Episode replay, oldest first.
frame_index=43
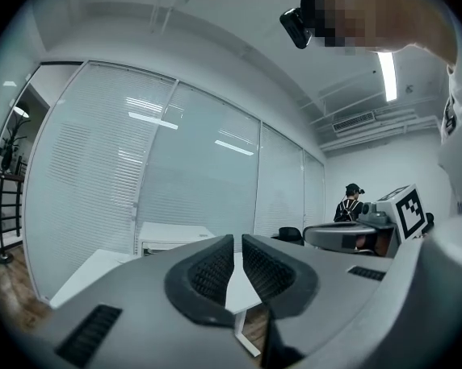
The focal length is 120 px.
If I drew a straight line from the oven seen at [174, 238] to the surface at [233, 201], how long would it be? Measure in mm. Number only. 649
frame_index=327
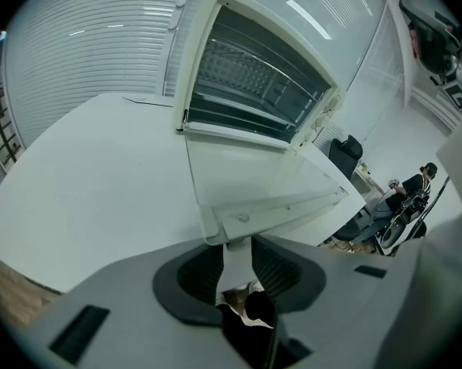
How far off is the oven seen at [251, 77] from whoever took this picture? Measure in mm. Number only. 348
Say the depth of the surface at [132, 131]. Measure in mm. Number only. 212
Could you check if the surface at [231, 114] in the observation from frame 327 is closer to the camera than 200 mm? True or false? false
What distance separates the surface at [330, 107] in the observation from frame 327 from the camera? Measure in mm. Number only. 246
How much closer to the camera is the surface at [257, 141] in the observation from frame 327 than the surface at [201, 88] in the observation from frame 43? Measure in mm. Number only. 710
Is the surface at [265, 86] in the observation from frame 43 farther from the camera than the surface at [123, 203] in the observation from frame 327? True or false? true
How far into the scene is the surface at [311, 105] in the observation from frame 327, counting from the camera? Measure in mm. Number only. 266
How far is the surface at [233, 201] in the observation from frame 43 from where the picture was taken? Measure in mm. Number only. 1123
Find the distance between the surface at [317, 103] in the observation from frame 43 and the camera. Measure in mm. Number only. 1827
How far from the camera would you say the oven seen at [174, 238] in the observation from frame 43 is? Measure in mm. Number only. 556
